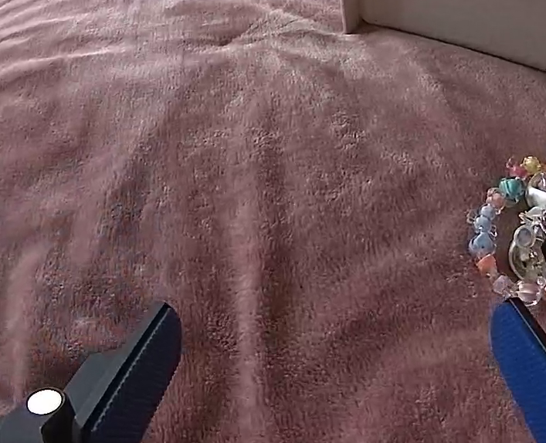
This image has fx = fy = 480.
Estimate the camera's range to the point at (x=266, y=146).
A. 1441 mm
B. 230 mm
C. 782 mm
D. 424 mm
B. 230 mm

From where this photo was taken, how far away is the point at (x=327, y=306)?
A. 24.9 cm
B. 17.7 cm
B. 17.7 cm

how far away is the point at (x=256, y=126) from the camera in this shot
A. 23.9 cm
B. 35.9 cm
A. 23.9 cm

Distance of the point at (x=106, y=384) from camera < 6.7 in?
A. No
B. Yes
B. Yes

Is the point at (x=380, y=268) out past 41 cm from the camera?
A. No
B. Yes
A. No

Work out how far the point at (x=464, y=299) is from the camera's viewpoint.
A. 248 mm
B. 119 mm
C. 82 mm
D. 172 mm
D. 172 mm

